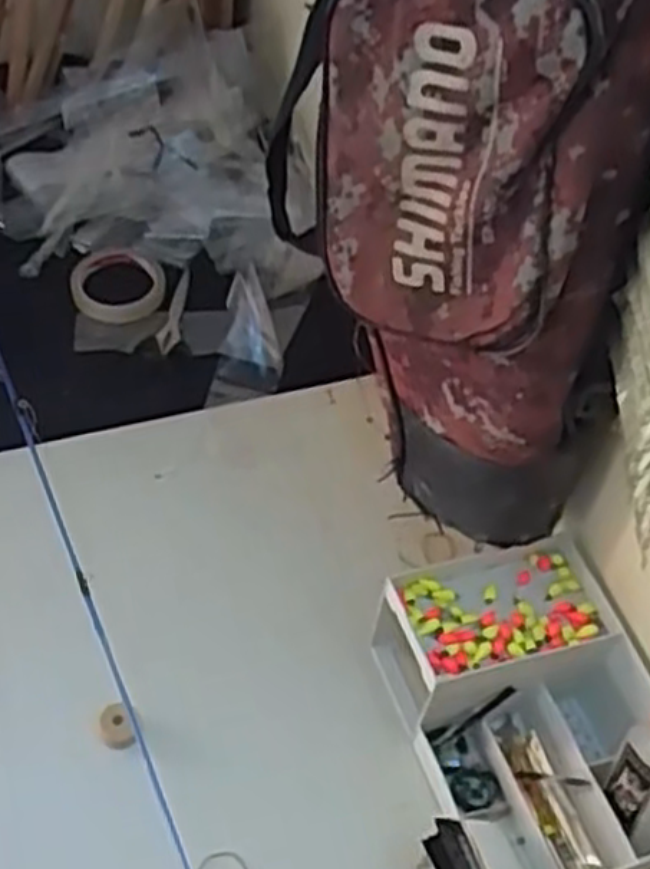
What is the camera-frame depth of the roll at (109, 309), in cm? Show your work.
Edge pixels: (69, 287), (166, 287)
True size parallel to the image plane ≈ 9.9 cm
Size in pixels = 166 - 69 = 97 px
Focal length ≈ 1000 px
Depth = focal length · true size / size in pixels = 1000 · 9.9 / 97 = 102.1 cm
